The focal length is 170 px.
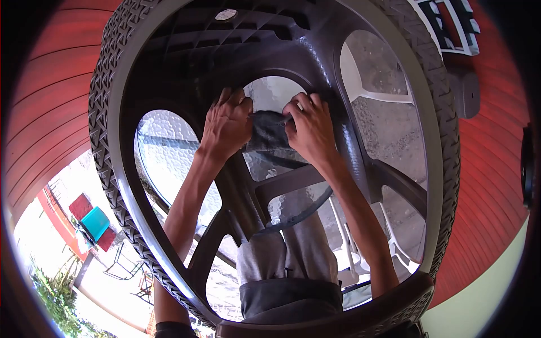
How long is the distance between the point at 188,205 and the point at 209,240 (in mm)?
75

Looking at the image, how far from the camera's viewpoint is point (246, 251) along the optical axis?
1.701 ft

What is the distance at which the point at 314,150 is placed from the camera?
29.2 centimetres

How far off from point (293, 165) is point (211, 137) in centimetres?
22.2

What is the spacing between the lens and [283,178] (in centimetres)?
42.4

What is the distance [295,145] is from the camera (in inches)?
12.48

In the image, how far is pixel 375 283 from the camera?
24.5 centimetres

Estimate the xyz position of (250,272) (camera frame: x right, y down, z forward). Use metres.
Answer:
(-0.064, 0.327, 0.467)

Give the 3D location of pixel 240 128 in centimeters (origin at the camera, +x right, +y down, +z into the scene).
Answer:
(-5.0, -6.4, 28.0)

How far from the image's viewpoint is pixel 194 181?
0.261m

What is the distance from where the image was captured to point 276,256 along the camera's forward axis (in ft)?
1.676

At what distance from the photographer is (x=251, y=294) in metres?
0.419

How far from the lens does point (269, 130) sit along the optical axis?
1.221 ft

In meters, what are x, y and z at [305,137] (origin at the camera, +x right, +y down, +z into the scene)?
(0.060, -0.052, 0.294)

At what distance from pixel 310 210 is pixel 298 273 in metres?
0.197

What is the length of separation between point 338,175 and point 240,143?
0.180 meters
